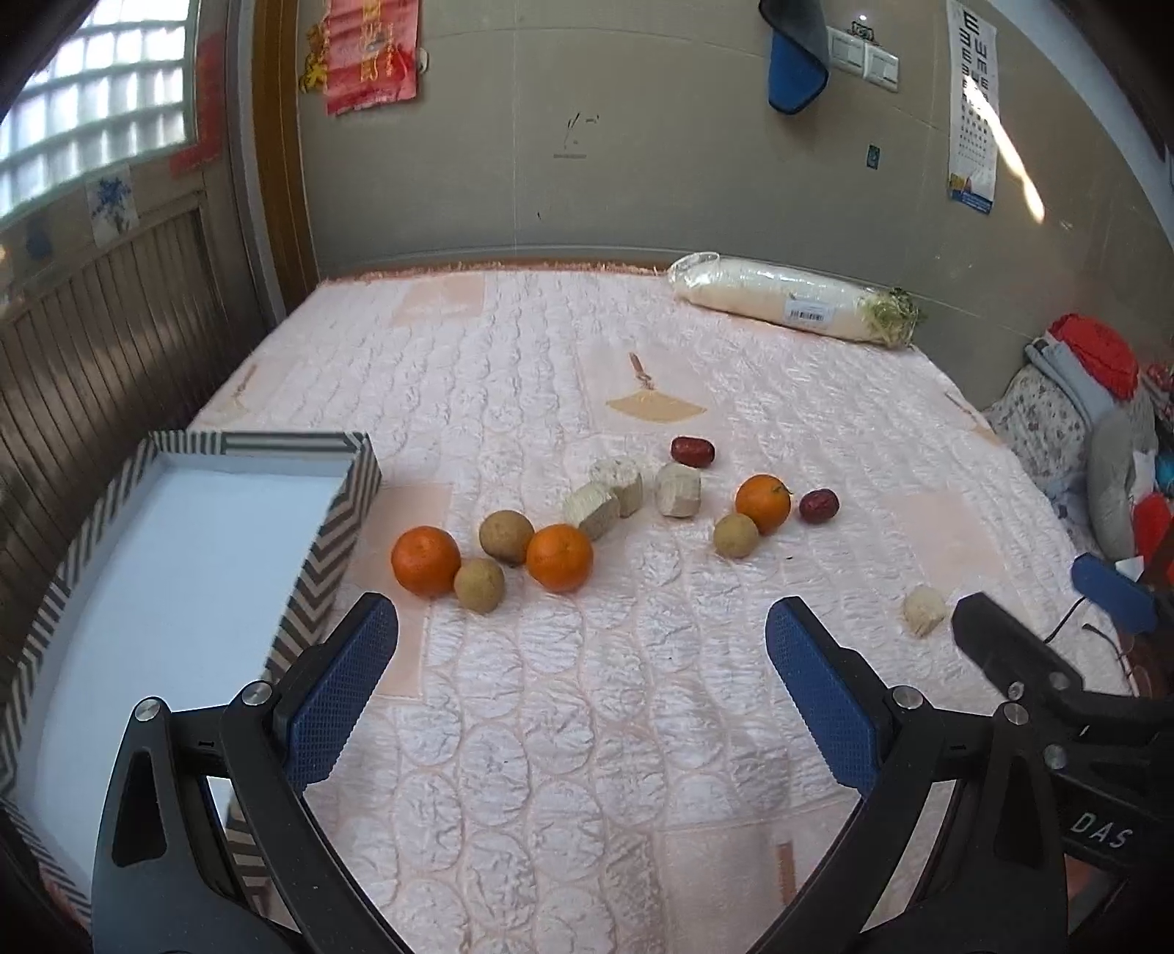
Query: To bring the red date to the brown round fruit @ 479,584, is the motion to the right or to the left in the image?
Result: left
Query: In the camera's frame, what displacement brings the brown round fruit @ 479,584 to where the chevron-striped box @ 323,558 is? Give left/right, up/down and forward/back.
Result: left by 0.08 metres, up by 0.01 metres, back by 0.00 metres
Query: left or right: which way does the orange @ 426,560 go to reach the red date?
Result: right
